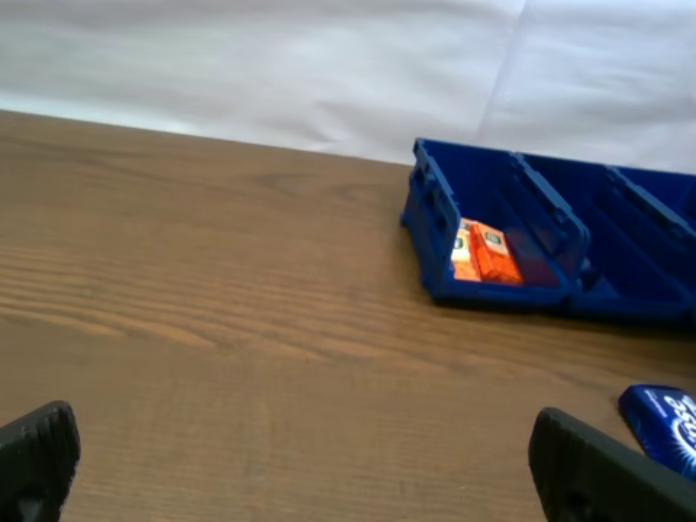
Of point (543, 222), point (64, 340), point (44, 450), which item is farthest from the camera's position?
point (543, 222)

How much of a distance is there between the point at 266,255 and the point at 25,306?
7.28 inches

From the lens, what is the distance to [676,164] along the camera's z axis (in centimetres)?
64.0

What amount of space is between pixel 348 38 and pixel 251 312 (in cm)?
34.8

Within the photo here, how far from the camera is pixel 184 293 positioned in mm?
341

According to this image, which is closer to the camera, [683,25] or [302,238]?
[302,238]

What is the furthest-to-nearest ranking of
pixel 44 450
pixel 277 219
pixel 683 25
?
pixel 683 25
pixel 277 219
pixel 44 450

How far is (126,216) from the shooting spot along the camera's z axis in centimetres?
40.5

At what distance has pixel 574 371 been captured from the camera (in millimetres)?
361

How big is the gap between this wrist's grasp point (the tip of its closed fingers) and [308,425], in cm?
18.9

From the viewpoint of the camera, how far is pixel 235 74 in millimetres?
540

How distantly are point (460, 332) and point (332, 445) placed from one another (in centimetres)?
14.8

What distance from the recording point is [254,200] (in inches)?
18.55

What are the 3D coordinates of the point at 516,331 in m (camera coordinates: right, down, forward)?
(0.131, 0.055, 0.386)

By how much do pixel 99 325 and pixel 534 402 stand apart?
0.30 meters

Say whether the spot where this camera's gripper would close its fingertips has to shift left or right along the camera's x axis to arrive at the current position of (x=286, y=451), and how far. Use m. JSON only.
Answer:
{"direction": "left", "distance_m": 0.023}

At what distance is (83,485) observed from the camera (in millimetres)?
216

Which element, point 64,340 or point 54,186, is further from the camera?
point 54,186

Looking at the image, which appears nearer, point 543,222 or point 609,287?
point 543,222

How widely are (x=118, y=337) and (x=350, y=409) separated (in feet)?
0.52

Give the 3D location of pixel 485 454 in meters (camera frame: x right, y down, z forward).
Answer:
(0.079, 0.114, 0.285)

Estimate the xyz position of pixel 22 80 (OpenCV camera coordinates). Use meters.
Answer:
(-0.394, -0.219, 0.525)

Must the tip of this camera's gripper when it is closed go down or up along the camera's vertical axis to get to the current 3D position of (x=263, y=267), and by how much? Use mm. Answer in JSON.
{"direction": "up", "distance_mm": 31}

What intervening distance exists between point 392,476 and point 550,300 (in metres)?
0.20

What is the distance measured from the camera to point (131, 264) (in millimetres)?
355

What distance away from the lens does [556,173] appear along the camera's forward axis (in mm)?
502

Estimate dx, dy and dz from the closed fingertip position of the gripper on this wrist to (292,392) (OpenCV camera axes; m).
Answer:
(-0.024, 0.046, 0.194)
